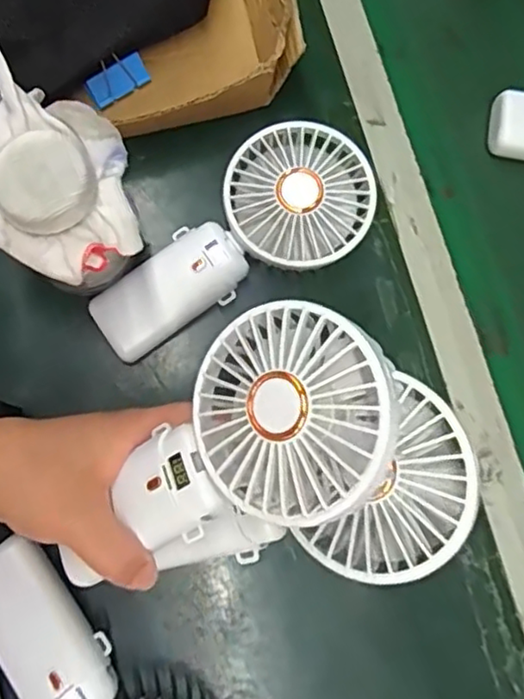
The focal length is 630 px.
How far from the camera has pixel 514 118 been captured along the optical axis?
422mm

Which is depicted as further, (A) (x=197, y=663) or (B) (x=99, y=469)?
(A) (x=197, y=663)

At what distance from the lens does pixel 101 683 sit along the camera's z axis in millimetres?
353

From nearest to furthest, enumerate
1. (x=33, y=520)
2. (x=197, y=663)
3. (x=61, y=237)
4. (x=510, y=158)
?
(x=61, y=237) → (x=33, y=520) → (x=197, y=663) → (x=510, y=158)

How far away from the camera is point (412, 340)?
0.410 metres

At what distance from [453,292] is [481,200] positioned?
71 mm

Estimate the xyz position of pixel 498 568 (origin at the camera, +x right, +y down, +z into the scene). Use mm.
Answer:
(127, 113, 408)

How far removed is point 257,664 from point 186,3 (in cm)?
38.9

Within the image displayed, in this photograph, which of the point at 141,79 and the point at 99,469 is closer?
the point at 99,469

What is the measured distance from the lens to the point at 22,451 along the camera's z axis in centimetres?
31.1

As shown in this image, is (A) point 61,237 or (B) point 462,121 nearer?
(A) point 61,237

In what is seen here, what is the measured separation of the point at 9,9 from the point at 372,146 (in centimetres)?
25.3

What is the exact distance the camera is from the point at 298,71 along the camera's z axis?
409 millimetres

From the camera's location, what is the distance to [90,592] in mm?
389

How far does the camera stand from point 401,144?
42.8 centimetres

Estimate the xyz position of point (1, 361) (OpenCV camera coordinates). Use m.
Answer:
(-0.165, 0.006, 0.392)

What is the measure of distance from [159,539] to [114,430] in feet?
0.175

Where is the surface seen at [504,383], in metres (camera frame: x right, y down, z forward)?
(0.150, 0.015, 0.436)

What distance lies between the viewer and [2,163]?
249 mm

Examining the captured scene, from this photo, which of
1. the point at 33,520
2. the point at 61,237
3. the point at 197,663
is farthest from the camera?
the point at 197,663

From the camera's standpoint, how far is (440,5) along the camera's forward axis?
0.449 meters

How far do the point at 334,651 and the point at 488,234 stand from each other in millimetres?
268

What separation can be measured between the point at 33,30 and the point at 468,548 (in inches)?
15.70
